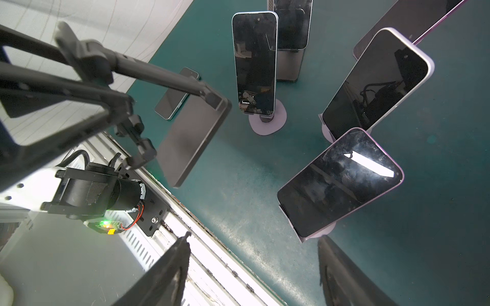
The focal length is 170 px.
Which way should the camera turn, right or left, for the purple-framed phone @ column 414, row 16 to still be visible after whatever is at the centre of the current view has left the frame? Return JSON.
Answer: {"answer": "right"}
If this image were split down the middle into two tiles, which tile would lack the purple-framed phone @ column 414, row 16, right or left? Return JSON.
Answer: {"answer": "left"}
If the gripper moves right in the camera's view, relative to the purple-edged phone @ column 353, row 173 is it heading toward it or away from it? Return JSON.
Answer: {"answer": "toward it"}
